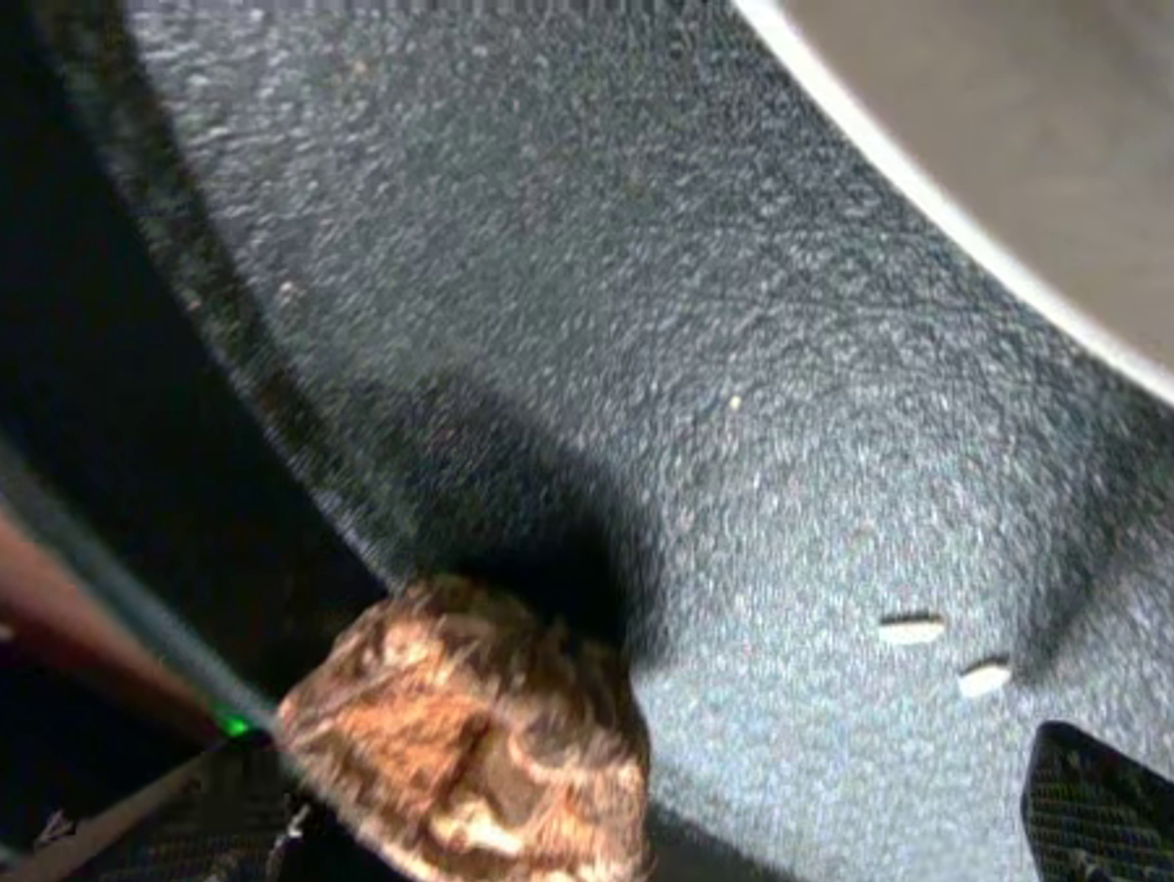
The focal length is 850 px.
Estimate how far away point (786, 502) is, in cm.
8.8
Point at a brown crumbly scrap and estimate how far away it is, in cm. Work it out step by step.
Pixel: (465, 734)
Opposite edges: (323, 664), (642, 836)
Span in the image = √((642 - 323)² + (836 - 664)²) = 362 px
Actual span ≈ 4.2 cm
Distance from the camera = focal length · actual span / span in the image = 850 · 4.2 / 362 = 9.9 cm
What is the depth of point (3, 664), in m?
0.150
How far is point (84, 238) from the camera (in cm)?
8.0
